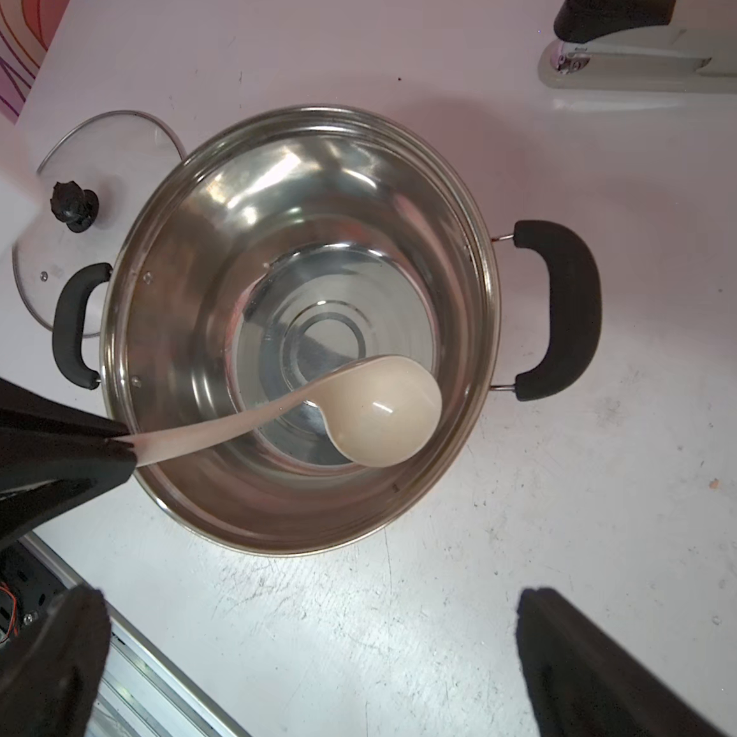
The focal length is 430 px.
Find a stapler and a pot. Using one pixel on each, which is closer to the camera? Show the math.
Stapler: at (674, 46), depth ~ 28.8 cm
Pot: at (192, 220), depth ~ 33.5 cm
Compare the depths: 28.8 < 33.5
Answer: stapler
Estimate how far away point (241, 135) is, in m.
0.304
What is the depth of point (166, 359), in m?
0.344
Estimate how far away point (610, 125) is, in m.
0.328
